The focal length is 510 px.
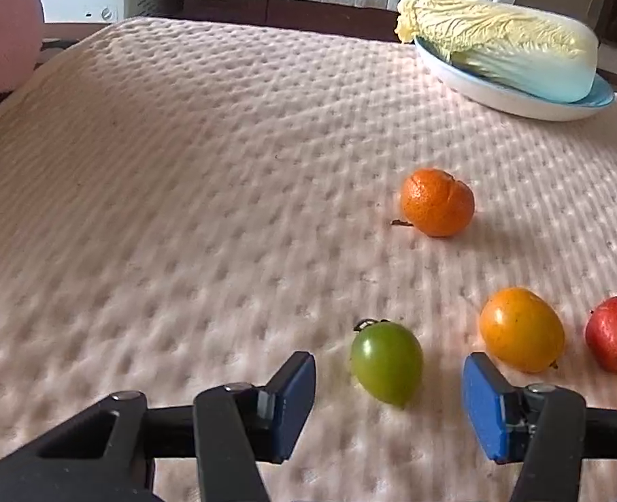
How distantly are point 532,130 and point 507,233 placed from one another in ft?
0.537

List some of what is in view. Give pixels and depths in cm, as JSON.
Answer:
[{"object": "green tomato", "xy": [386, 362], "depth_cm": 18.3}, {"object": "bedspread", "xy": [188, 200], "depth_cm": 27.8}]

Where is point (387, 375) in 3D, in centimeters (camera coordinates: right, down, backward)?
(2.8, 4.6, -18.2)

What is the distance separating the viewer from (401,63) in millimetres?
469

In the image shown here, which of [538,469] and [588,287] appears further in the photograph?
[588,287]

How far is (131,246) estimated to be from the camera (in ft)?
0.809

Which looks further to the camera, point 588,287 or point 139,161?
point 139,161

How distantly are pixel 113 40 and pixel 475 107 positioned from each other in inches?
14.37

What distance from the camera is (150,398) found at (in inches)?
7.23

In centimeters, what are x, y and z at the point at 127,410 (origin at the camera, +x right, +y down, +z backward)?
(-3.7, 3.1, -9.3)

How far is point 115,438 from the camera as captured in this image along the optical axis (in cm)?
8.3

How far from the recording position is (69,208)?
263mm

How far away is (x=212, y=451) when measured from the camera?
0.080 metres

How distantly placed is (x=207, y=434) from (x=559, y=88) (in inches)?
17.52

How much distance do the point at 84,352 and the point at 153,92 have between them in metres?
0.246

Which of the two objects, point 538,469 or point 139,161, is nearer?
point 538,469

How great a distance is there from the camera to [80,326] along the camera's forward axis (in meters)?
0.206

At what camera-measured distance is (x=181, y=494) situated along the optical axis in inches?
6.15
